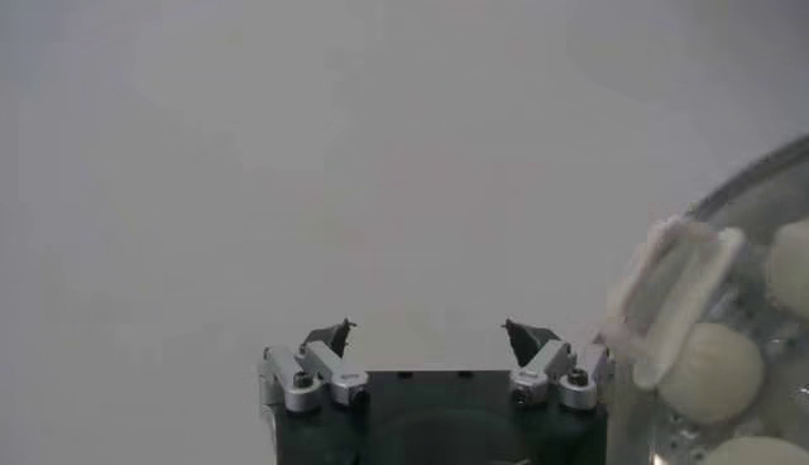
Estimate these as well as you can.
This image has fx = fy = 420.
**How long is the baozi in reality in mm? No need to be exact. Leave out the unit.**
75

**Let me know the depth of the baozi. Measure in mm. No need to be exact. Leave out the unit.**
294

